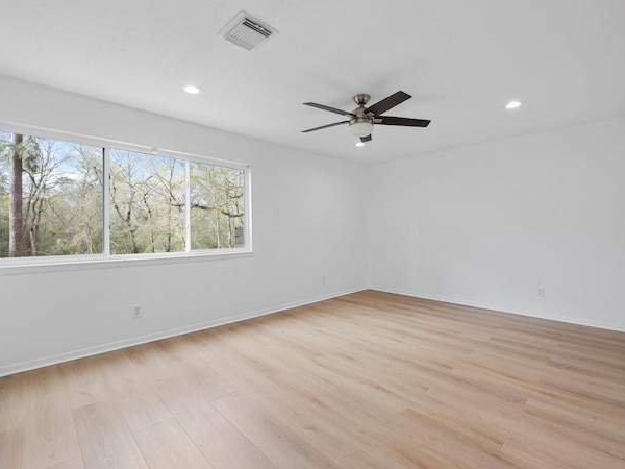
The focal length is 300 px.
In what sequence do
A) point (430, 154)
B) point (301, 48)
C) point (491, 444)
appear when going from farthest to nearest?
point (430, 154) > point (301, 48) > point (491, 444)

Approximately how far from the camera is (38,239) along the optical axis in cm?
281

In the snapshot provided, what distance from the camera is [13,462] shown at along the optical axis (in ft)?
5.28

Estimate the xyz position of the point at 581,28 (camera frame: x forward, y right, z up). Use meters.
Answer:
(1.84, 1.72, 1.31)

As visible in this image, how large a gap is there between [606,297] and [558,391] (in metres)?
2.16

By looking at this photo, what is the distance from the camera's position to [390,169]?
221 inches

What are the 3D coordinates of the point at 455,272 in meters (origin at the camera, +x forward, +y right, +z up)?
(4.72, 2.32, -0.61)

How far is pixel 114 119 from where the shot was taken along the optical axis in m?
3.08

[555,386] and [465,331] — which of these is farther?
[465,331]

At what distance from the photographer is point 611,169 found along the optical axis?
3402 mm

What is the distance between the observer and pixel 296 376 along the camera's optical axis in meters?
2.48

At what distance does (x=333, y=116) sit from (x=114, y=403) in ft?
10.6

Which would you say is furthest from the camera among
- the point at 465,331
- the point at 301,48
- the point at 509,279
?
the point at 509,279

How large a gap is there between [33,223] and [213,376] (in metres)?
2.17

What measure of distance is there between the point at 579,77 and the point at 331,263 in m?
3.91

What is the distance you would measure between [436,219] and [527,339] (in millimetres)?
2290

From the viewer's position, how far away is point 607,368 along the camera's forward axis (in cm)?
247

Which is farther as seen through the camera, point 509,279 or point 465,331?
point 509,279

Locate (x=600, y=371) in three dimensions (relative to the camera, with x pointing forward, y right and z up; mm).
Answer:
(2428, 2430, -1155)

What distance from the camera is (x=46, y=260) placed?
2823mm

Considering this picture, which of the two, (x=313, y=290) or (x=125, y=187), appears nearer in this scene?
(x=125, y=187)

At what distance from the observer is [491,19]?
1762mm

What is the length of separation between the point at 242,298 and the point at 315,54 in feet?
10.0
